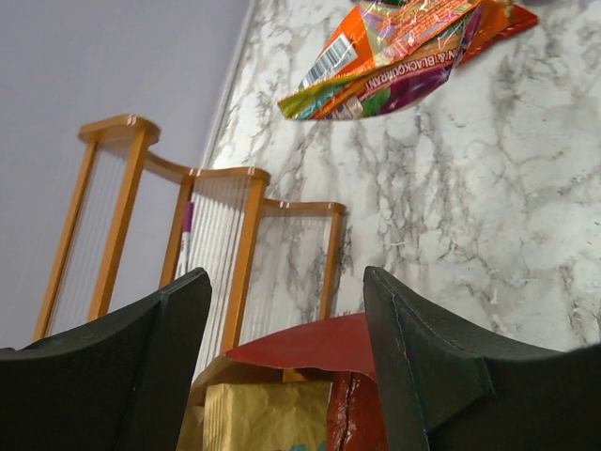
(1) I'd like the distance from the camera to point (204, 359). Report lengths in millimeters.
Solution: approx. 427 mm
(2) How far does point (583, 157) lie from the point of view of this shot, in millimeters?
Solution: approx. 412 mm
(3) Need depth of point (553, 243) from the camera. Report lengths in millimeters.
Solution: approx. 406 mm
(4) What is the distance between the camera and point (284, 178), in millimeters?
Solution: approx. 627 mm
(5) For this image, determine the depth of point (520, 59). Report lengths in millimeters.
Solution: approx. 474 mm
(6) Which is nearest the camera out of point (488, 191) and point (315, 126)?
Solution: point (488, 191)
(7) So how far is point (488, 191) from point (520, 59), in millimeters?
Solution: approx. 183 mm
